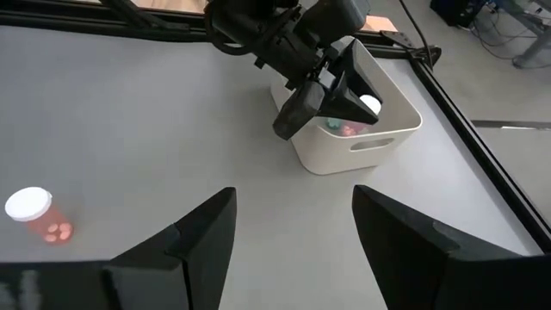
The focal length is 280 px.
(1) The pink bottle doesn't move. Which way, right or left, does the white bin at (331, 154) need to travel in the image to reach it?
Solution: Left.
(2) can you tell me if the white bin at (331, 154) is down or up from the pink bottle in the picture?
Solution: Up.
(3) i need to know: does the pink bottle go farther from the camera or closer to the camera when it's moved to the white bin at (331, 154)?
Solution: Farther.
